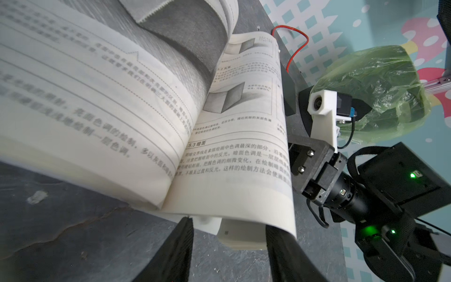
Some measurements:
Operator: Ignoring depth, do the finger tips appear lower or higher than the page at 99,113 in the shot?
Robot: Lower.
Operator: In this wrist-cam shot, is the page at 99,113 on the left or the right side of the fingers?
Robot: Left.
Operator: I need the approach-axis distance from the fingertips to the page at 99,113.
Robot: 2 centimetres.
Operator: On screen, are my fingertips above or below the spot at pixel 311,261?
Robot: Above.
